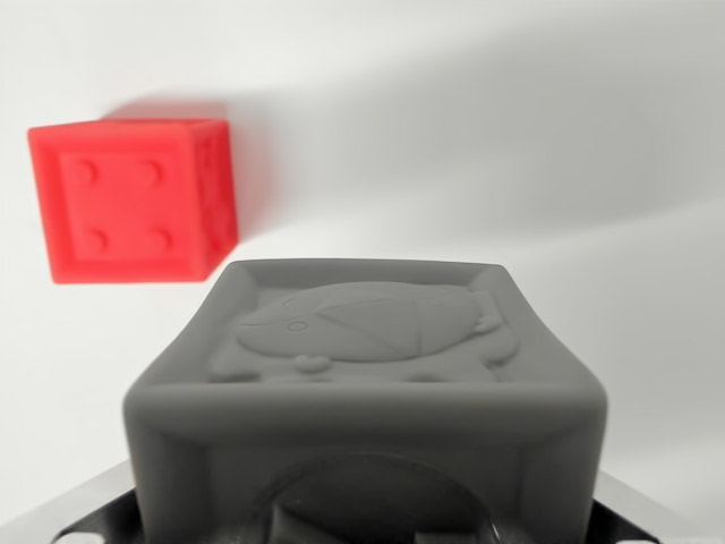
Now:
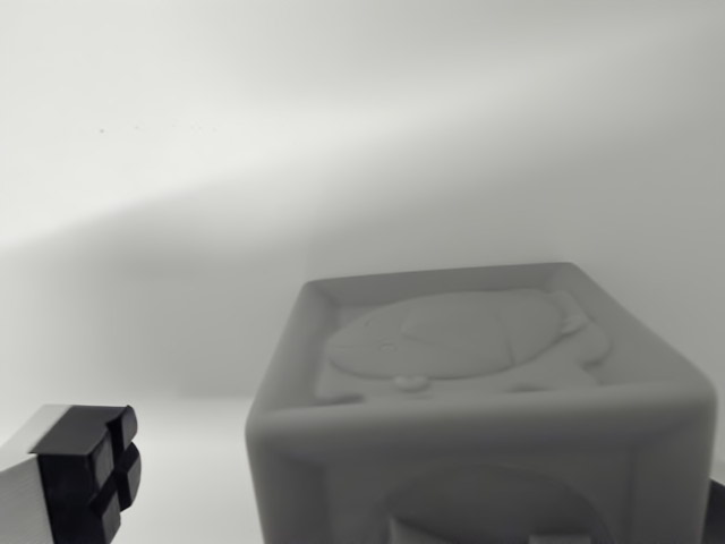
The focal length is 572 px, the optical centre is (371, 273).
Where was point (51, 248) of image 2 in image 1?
[645, 280]
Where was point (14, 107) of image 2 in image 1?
[651, 223]
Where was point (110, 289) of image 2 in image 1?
[664, 299]
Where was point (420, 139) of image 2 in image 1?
out of view
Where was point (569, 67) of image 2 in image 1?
out of view
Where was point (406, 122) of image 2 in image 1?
out of view
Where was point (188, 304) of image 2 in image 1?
[696, 308]
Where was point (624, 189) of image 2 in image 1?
out of view
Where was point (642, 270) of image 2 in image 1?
out of view
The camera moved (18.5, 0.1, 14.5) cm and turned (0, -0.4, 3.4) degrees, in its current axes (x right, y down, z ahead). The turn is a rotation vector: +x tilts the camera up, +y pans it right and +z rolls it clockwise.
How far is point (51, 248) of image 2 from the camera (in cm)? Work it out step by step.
Same point in image 1: (645, 280)
Lens distortion: small
Without the rotation = (645, 280) rotated by (0, 0.4, -3.4) degrees = (650, 264)
Disparity in x = 650 - 51 = 599 px
Pixels from centre = 650 - 371 = 279 px
Depth = (focal length × move right - pixels from centre × move ahead) / disparity = (572 × 18.5 - 279 × 14.5) / 599 = (10582 - 4045.5) / 599 = 6536.5 / 599 = 10.9 cm
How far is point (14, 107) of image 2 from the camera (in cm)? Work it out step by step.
Same point in image 1: (651, 223)
Lens distortion: small
Without the rotation = (651, 223) rotated by (0, 0.4, -3.4) degrees = (652, 206)
Disparity in x = 652 - 14 = 638 px
Pixels from centre = 652 - 371 = 281 px
Depth = (focal length × move right - pixels from centre × move ahead) / disparity = (572 × 18.5 - 281 × 14.5) / 638 = (10582 - 4074.5) / 638 = 6507.5 / 638 = 10.2 cm
